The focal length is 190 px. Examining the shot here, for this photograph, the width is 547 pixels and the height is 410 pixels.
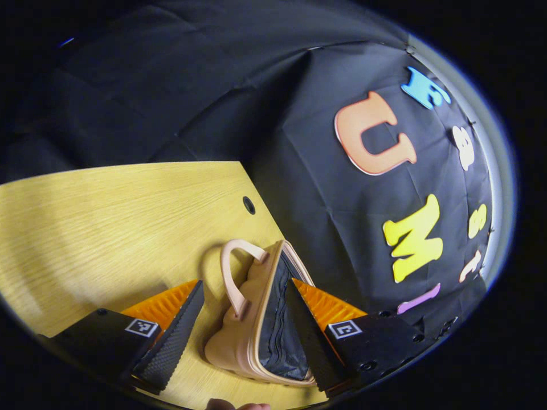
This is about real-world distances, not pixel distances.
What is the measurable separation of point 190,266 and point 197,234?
5.2 centimetres

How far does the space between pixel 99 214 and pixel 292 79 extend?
2.021ft

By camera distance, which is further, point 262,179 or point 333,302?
point 262,179

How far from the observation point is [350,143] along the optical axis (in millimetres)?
502

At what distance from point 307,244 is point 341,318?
0.519 m

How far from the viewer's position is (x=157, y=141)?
460 millimetres

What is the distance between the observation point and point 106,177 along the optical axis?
0.108 m

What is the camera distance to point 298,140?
51.0 cm

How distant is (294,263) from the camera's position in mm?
340

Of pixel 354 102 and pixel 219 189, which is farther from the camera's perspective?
pixel 354 102

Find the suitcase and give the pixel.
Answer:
(234,341)

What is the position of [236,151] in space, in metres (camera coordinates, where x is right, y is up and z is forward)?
(-0.114, 0.195, 0.548)

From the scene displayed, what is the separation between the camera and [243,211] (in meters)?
0.381

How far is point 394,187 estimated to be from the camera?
51.7 centimetres

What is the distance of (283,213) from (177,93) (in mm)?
528

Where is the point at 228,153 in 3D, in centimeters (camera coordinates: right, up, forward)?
(-14.2, 19.1, 55.2)

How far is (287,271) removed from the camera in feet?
1.077
